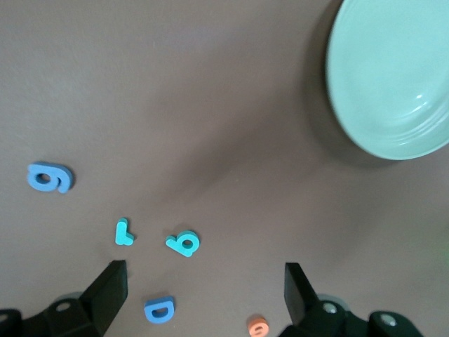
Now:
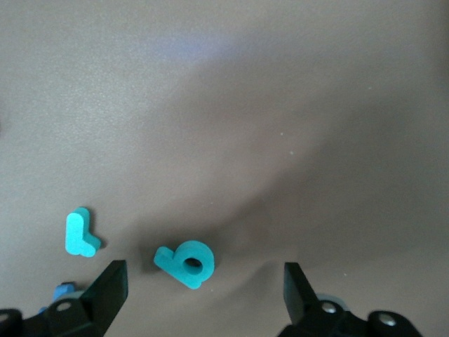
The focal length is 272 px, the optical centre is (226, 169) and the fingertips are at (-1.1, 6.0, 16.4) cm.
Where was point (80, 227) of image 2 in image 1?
[124, 229]
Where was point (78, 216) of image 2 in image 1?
[123, 223]
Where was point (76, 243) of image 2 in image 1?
[121, 238]
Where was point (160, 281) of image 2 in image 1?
[169, 253]
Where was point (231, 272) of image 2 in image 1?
[208, 245]
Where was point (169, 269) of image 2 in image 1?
[174, 247]
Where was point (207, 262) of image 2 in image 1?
[195, 241]
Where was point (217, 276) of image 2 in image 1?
[201, 249]
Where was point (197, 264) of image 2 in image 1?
[189, 243]
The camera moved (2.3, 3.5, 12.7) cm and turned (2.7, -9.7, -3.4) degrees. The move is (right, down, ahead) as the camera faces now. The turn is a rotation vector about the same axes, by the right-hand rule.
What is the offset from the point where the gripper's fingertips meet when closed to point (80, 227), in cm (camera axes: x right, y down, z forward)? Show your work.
In image 1: (124, 229)
Lens distortion: small
Corrected for the turn = (124, 229) rotated by (-2.7, 9.7, 3.4) degrees = (169, 235)
Shift in x = 169 - 80 = 89 px
Pixels from centre = 169 - 226 = -57 px
Depth = (focal length · move right - pixels from centre · move ahead) / shift = (272 · 2.3 - (-57) · 12.7) / 89 = (625.6 - (-723.9)) / 89 = 1349.5 / 89 = 15.2 cm
Right of the camera = (x - centre x) · depth / focal length = (80 - 226) · 15.2 / 272 = -8.2 cm
Down from the camera = (y - centre y) · depth / focal length = (227 - 169) · 15.2 / 272 = 3.2 cm
From the fingertips = (right, down, depth) - fingertips = (-8.2, 3.2, 15.2) - (-1.1, 6.0, 16.4) = (-7.1, -2.8, -1.2) cm
Between the fingers? no
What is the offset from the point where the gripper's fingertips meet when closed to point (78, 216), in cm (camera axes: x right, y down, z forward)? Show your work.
In image 1: (123, 223)
Lens distortion: small
Corrected for the turn = (123, 223) rotated by (-2.7, 9.7, 3.4) degrees = (169, 229)
Shift in x = 169 - 78 = 91 px
Pixels from centre = 169 - 226 = -57 px
Depth = (focal length · move right - pixels from centre · move ahead) / shift = (272 · 2.3 - (-57) · 12.7) / 91 = (625.6 - (-723.9)) / 91 = 1349.5 / 91 = 14.8 cm
Right of the camera = (x - centre x) · depth / focal length = (78 - 226) · 14.8 / 272 = -8.1 cm
Down from the camera = (y - centre y) · depth / focal length = (216 - 169) · 14.8 / 272 = 2.6 cm
From the fingertips = (right, down, depth) - fingertips = (-8.1, 2.6, 14.8) - (-1.1, 6.0, 16.4) = (-7.0, -3.4, -1.6) cm
Between the fingers? no
